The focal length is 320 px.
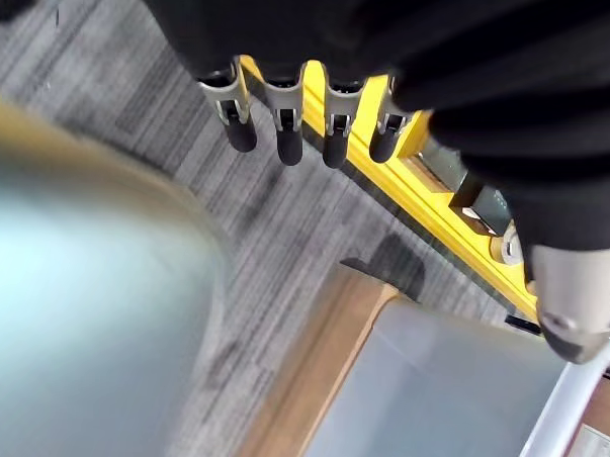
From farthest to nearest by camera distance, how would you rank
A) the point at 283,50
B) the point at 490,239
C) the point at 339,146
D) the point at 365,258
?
the point at 365,258, the point at 490,239, the point at 339,146, the point at 283,50

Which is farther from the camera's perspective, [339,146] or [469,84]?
[339,146]

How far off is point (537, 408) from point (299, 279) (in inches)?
18.52

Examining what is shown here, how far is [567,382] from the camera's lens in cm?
27.7

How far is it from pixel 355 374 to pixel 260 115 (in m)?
0.504

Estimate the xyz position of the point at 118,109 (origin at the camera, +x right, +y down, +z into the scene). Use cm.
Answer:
(-30.4, -19.3, 54.0)

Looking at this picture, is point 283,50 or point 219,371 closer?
point 283,50

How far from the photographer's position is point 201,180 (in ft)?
1.958

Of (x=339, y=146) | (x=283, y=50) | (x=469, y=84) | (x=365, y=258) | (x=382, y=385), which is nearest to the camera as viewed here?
(x=469, y=84)

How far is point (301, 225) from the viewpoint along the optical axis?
2.243 feet

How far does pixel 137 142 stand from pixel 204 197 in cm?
13.9

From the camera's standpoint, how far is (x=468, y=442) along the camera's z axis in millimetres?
313

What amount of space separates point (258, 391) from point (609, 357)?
0.595 metres

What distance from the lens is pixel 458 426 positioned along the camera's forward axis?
331 millimetres

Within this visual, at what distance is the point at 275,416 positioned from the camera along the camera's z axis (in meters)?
0.592

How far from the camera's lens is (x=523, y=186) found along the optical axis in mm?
53

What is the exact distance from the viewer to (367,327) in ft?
1.766

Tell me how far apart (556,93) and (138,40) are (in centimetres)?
65.3

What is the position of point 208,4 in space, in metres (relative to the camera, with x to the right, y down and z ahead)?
(-0.018, -0.043, 0.064)

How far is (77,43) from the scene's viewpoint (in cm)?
51.3

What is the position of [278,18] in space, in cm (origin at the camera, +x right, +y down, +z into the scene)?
(-0.5, -4.0, 6.3)

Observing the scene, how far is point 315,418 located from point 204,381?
0.242m

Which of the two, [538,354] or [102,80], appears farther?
[102,80]
